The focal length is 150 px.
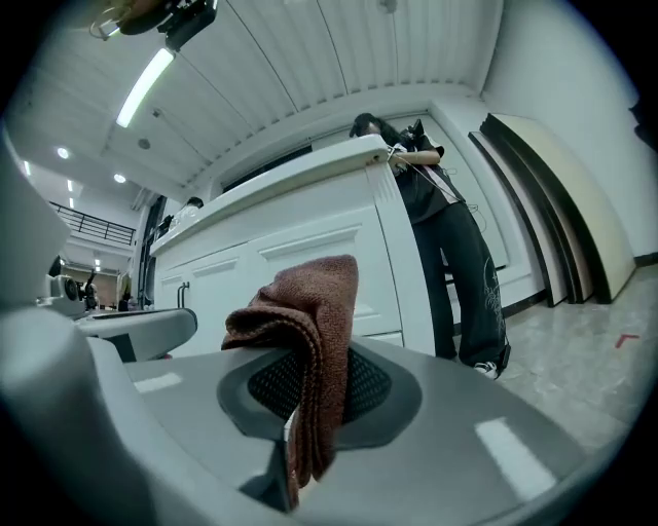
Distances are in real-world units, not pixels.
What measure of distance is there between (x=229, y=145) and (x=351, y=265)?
3.207 metres

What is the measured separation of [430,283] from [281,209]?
830mm

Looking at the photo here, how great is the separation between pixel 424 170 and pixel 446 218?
0.298m

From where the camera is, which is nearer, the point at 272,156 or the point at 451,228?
the point at 451,228

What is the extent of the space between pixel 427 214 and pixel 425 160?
0.307 metres

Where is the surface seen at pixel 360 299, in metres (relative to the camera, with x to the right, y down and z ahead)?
(0.055, 0.072, 0.259)

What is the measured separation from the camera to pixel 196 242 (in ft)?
1.356

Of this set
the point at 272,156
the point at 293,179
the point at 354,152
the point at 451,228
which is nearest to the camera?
the point at 354,152

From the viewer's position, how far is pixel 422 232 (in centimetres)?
75.2

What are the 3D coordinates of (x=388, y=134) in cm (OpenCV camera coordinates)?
(37.1, -77.1, 78.1)

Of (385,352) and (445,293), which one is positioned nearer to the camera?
(385,352)

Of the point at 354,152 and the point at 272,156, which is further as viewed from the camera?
the point at 272,156

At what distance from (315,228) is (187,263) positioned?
1.527 ft

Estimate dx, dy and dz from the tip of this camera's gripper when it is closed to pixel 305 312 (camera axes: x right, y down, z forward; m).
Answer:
(-0.006, -0.021, -0.020)

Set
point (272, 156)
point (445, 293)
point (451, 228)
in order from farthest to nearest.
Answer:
point (272, 156)
point (445, 293)
point (451, 228)

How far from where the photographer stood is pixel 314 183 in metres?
0.322

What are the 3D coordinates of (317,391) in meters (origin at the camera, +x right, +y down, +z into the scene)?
(-0.007, 0.080, 0.075)

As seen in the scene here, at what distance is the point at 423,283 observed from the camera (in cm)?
23.2

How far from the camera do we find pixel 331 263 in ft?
0.330

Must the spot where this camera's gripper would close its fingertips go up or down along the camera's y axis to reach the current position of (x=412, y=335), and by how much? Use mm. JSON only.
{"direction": "down", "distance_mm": 75}

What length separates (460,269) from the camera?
1.937ft

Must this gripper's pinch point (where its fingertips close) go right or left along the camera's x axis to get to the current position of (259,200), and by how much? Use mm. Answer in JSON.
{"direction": "left", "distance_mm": 163}

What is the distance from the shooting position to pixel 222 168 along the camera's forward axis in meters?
2.186

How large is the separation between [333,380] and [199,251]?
1.721ft

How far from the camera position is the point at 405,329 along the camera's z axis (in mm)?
227

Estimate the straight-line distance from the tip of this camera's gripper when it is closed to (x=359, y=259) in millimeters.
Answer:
181

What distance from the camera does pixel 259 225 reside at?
344mm
